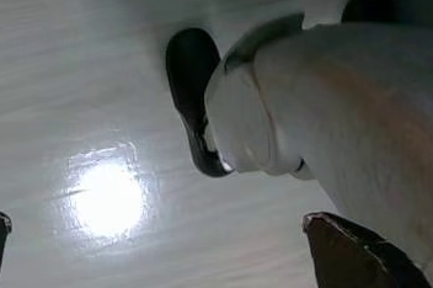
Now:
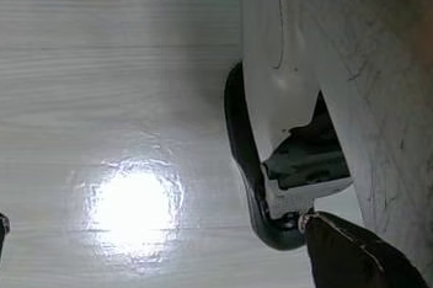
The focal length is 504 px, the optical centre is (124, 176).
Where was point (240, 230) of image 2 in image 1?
[186, 169]
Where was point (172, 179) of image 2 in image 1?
[125, 140]
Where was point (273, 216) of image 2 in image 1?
[210, 149]
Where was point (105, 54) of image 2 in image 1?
[54, 56]
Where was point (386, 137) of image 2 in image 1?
moved
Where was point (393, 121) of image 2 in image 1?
moved
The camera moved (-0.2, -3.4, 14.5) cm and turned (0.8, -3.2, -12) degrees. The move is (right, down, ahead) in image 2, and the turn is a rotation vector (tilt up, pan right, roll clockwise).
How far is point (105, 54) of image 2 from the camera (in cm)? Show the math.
In image 1: (54, 56)
Lens distortion: small
Without the rotation = (54, 56) rotated by (-0.8, 3.2, 12) degrees = (108, 55)
Disparity in x = 108 - 105 = 3 px, too small to triangulate
Depth ≈ 51.9 cm
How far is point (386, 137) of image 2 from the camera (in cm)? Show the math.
In image 1: it moved, so can't triangulate
Depth ≈ 10.4 cm
